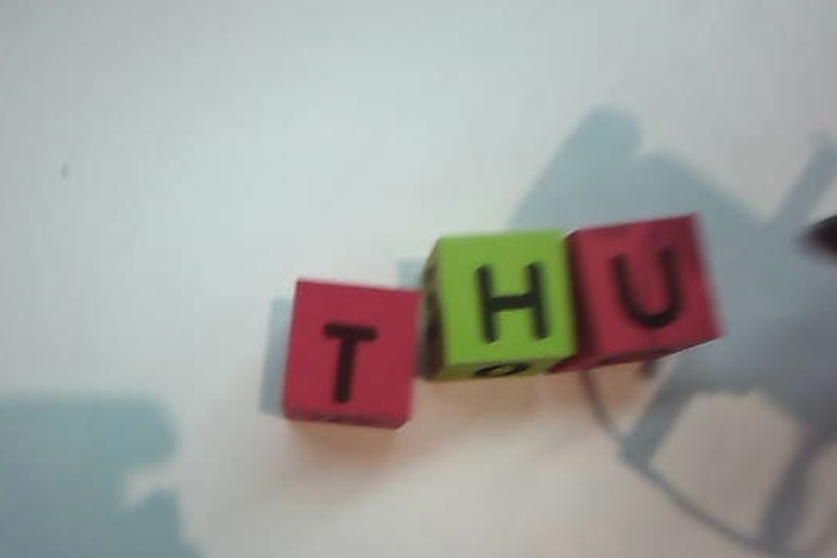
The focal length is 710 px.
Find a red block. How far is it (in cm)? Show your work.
Position in the image: (352, 350)
Opposite edges: (289, 348), (413, 359)
Span in the image = sqrt((413 - 289)**2 + (359 - 348)**2) = 124 px
Real span ~ 4.8 cm
Depth = focal length * real span / span in the image = 710 * 4.8 / 124 = 27.5 cm
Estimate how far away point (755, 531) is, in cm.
31.4
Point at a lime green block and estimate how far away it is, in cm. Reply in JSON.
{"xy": [498, 308], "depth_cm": 27.8}
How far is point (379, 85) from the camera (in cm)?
34.8
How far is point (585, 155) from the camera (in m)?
0.345
